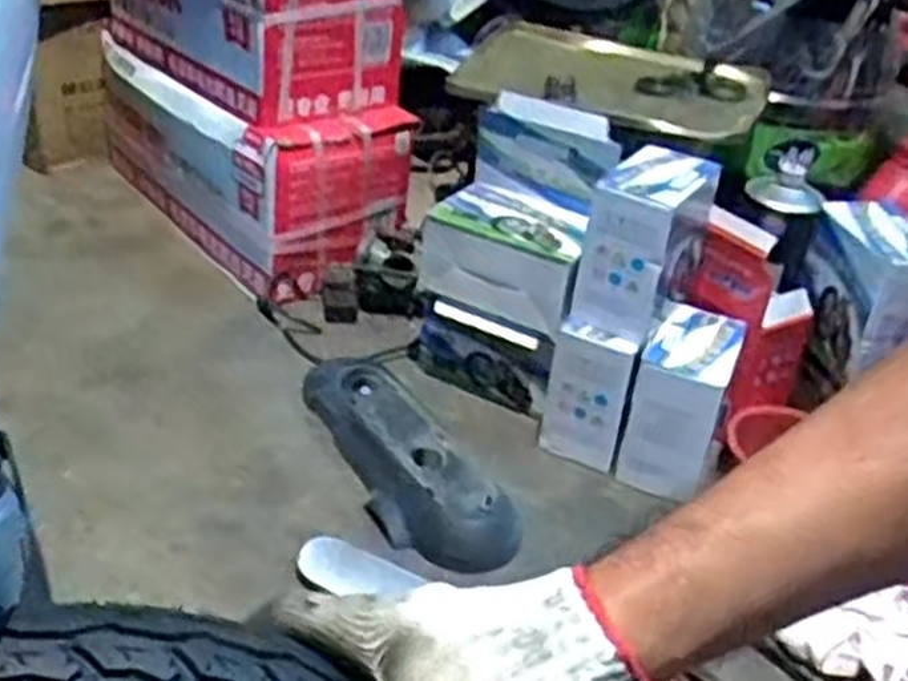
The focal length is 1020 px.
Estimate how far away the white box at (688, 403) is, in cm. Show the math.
Endpoints: (703, 310), (651, 493)
Actual size ~ 18.4 cm
Size in the image = sqrt((703 - 651)**2 + (493 - 310)**2) = 190 px
Distance = focal length * actual size / size in the image = 1020 * 18.4 / 190 = 98.8 cm
